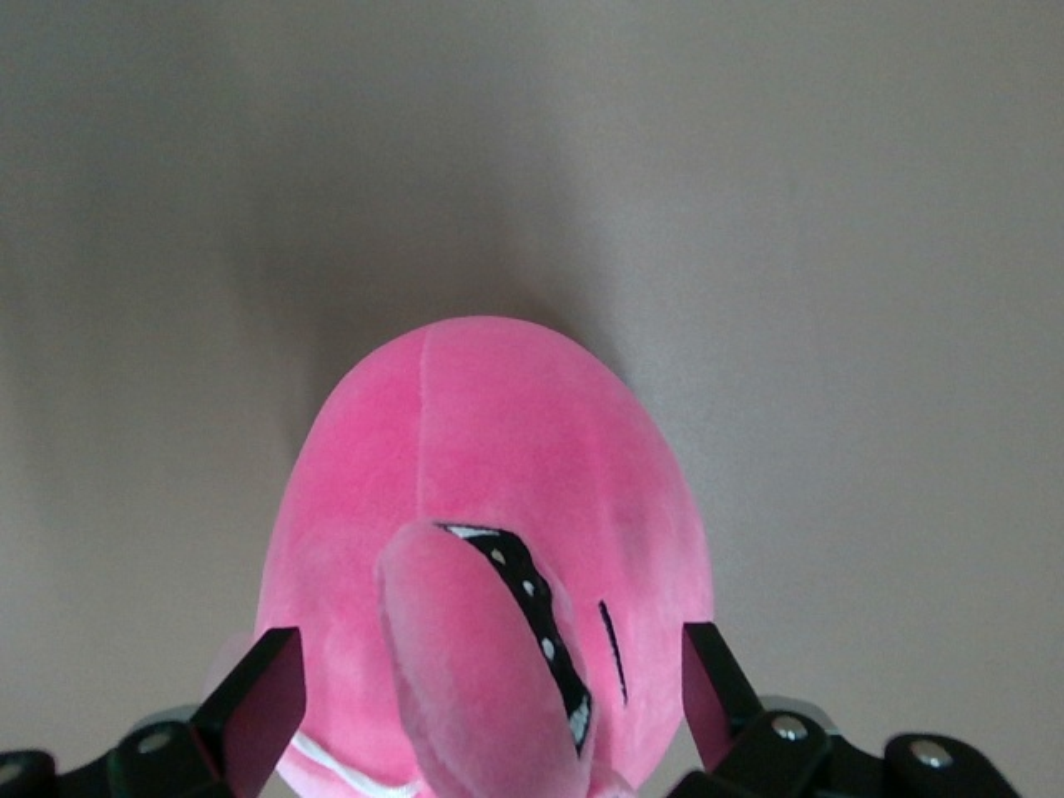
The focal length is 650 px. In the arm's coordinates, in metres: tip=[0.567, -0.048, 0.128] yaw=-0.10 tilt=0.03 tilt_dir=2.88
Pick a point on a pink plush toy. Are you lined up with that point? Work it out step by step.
Pink plush toy: pixel (489, 557)
Spot straight below the gripper: (493, 635)
Offset right in the picture: about 0.000 m
Offset up in the picture: about 0.022 m
Picture right, in the arm's axes = (cos(yaw), sin(yaw)) = (cos(-0.10), sin(-0.10)) = (0.995, -0.100)
Picture up, in the arm's axes = (-sin(yaw), cos(yaw)) = (0.100, 0.995)
Move = offset right * picture right + offset up * picture up = 0.000 * (0.995, -0.100) + 0.022 * (0.100, 0.995) = (0.002, 0.022) m
New position = tip + move = (0.567, -0.048) + (0.002, 0.022) = (0.569, -0.026) m
Distance to move = sqrt(0.002^2 + 0.022^2) = 0.022 m
Lined up (within 0.02 m)? 0.022 >= 0.02, so no
